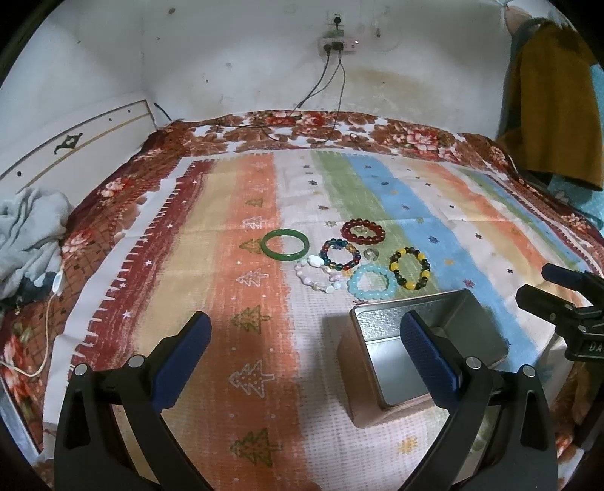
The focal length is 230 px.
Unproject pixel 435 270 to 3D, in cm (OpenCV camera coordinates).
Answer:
(20.5, 3.3, 32.5)

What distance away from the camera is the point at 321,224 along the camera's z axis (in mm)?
402

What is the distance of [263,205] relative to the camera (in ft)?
1.448

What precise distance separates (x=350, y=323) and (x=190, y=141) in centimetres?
90.5

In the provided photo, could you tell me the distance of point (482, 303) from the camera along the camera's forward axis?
26.6 centimetres

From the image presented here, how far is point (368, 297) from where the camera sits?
0.931 feet

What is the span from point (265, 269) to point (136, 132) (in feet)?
3.281

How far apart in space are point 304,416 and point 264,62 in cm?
124.1

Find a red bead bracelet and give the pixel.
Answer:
(363,230)

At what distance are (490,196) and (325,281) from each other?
73.1 cm

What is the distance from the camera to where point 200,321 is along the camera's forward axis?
9.4 centimetres

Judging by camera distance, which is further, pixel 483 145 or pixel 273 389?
pixel 483 145

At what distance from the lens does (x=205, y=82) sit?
843 mm

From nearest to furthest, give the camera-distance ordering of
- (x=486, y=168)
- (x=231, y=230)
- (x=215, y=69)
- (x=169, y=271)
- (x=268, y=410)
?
1. (x=268, y=410)
2. (x=169, y=271)
3. (x=231, y=230)
4. (x=215, y=69)
5. (x=486, y=168)

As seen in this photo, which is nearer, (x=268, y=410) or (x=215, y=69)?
(x=268, y=410)

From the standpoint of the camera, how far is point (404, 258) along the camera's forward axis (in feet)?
1.138

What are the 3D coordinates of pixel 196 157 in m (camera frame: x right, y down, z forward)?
(-0.364, -0.306, 0.665)

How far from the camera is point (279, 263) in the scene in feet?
1.048

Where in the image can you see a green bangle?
(285, 244)

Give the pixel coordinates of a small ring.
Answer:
(371, 253)

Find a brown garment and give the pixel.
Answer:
(551,97)
